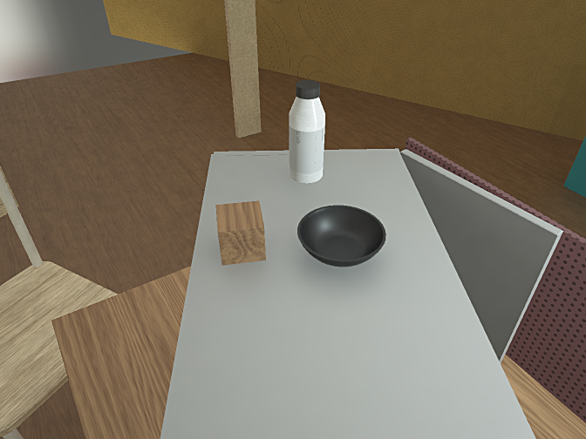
(1) Please report the distance between the lens and the cube @ [241, 233]. [centimetres] Round it.
Solution: 46
(2) Ranking pixel [440, 386] and the bowl @ [341, 235] by distance from the camera, which comes out farther?
Solution: bowl @ [341, 235]
(3) Is pixel [180, 277] further back in the scene than the bottle @ [306, 133]?
Solution: Yes
(4) Depth estimate for pixel [199, 178], please. [centimetres] Round it.
Solution: 271
(5) In the actual world, the bowl @ [341, 235] is how far from pixel [473, 419] in centimetres? Round it.
Solution: 24
(6) I'd like to know which is nearer the camera: pixel [405, 253] or pixel [217, 178].
Solution: pixel [405, 253]
(7) Which lies at the greater depth: pixel [473, 419] or pixel [400, 219]?
Solution: pixel [400, 219]
